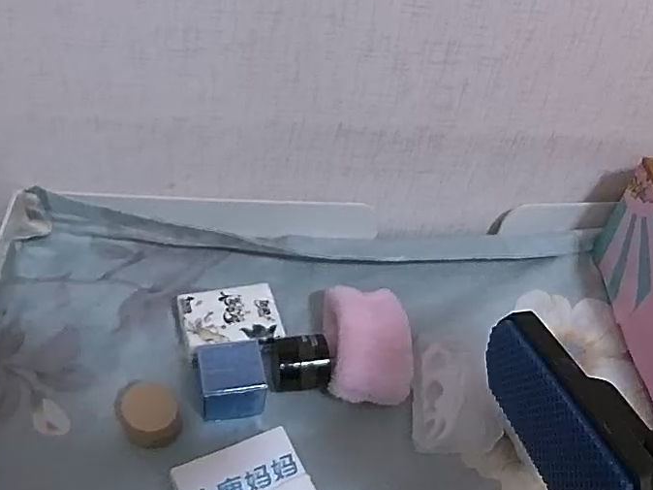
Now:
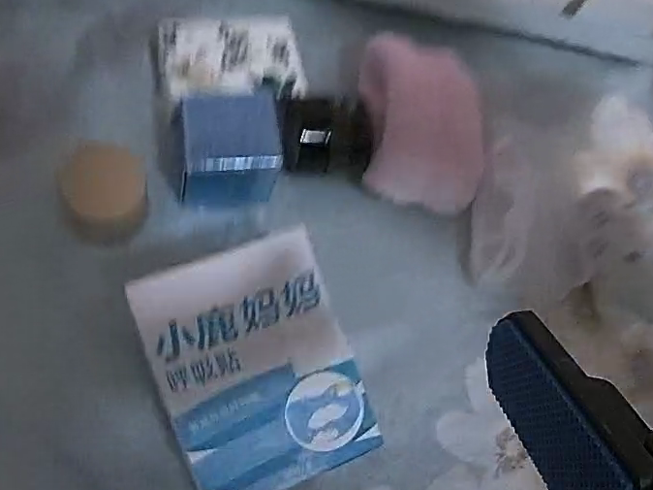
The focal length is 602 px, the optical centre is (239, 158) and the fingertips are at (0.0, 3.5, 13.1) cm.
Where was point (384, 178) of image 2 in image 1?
[340, 386]
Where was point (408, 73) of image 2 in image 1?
[354, 306]
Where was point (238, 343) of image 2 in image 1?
out of view
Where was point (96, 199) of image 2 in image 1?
[144, 418]
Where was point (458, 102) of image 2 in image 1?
[389, 328]
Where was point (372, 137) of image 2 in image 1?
[331, 359]
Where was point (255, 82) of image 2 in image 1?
[247, 332]
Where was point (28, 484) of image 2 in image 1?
out of view
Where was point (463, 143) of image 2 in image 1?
[394, 356]
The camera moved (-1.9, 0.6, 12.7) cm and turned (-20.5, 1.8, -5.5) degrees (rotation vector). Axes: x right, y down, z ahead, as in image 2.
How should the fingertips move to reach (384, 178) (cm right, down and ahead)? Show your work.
Same point in image 1: (340, 386)
Lens distortion: large, but it mostly cancels out here
Without the rotation = (340, 386) rotated by (20.5, -1.8, 5.5) degrees = (304, 167)
Disparity in x = 304 - 384 = -80 px
Pixels from centre = 304 - 239 = 65 px
Depth = (focal length * move right - pixels from centre * move ahead) / disparity = (602 * (-1.9) - 65 * 12.7) / (-80) = (-1143.8 - 825.5) / (-80) = -1969.3 / (-80) = 24.6 cm
Right of the camera: about 6.1 cm
Down from the camera: about 0.8 cm
Offset = (right, down, depth) - fingertips = (6.1, 0.8, 24.6) - (0.0, 3.5, 13.1) = (6.1, -2.7, 11.5) cm
Between the fingers? no
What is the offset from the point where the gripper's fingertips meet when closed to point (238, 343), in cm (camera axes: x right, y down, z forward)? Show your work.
Same point in image 1: out of view, so can't triangulate
Estimated depth: about 21.6 cm
Right of the camera: about 0.0 cm
Down from the camera: about 6.9 cm
Offset = (right, down, depth) - fingertips = (0.0, 6.9, 21.6) - (0.0, 3.5, 13.1) = (0.0, 3.4, 8.5) cm
Between the fingers? no
